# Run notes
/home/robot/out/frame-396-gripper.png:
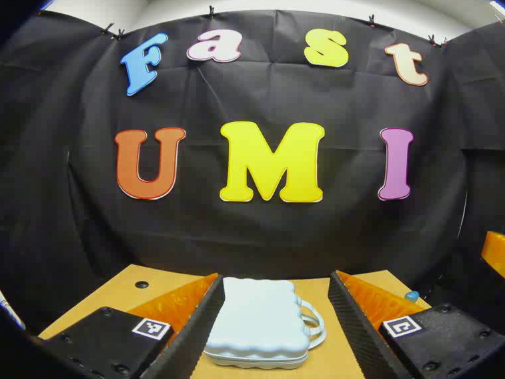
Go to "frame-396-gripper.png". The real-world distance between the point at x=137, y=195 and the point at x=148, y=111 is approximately 35 cm.
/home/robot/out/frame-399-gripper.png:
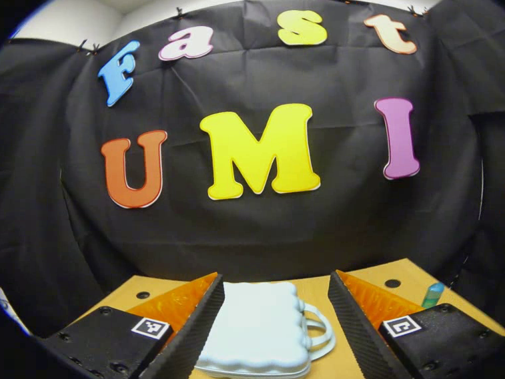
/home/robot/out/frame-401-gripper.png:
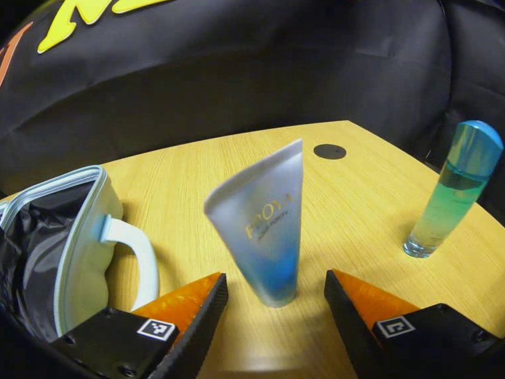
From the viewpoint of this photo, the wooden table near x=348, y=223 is 19 cm away.
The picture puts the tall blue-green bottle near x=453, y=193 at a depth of 9 cm.
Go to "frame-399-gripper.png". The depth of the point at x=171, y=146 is 63 cm.
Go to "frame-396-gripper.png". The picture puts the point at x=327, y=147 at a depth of 64 cm.
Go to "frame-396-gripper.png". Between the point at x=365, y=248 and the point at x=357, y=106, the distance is 59 cm.
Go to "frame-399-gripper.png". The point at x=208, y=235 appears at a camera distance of 63 cm.
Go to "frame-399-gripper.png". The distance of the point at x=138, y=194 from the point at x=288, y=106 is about 58 cm.
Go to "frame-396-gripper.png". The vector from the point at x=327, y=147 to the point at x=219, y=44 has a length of 61 cm.
